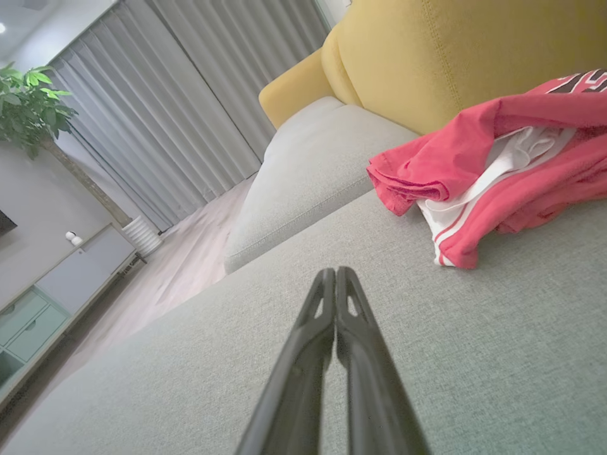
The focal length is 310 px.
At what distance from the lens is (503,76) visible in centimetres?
50.5

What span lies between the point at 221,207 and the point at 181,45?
1.748m

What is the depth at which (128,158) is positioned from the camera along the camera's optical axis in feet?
12.913

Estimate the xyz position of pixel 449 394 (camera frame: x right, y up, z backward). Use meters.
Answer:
(0.083, -0.095, -0.162)

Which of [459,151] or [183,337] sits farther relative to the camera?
[183,337]

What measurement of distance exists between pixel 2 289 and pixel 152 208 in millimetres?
2034

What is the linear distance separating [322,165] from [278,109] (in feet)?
7.497

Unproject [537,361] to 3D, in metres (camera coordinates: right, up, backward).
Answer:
(0.125, -0.072, -0.150)

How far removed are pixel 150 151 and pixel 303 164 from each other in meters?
3.561

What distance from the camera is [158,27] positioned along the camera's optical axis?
11.160 ft

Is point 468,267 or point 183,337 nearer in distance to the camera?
point 468,267

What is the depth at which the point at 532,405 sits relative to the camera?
0.137 metres

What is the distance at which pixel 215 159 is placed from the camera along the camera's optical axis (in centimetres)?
394.5

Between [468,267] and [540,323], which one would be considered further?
[468,267]

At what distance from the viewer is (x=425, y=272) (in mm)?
243

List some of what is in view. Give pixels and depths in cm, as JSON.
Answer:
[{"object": "TV cabinet", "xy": [9, 316], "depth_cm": 191.8}, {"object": "plant", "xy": [22, 100], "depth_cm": 284.9}, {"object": "garment", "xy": [534, 157], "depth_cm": 22.4}]

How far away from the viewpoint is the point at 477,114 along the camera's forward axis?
0.730 ft

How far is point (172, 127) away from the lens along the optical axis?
3.797m
